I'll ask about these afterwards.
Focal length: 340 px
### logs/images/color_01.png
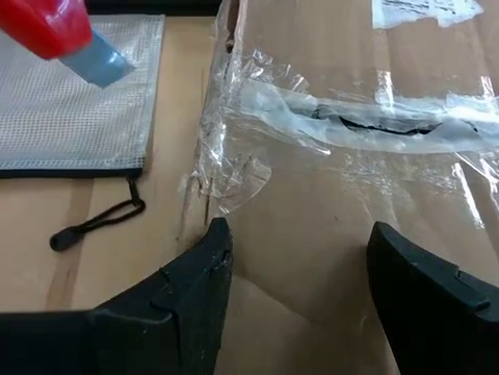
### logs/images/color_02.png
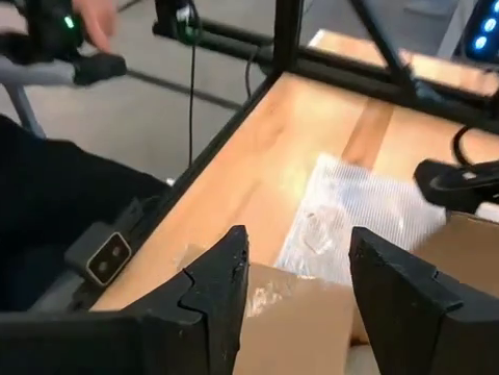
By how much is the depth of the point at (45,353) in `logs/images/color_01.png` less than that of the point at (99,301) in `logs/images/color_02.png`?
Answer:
29.5 centimetres
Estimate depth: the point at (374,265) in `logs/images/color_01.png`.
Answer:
9.6 centimetres
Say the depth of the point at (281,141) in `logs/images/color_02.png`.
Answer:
47.0 centimetres
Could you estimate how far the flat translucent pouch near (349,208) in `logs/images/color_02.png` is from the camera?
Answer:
39.7 centimetres
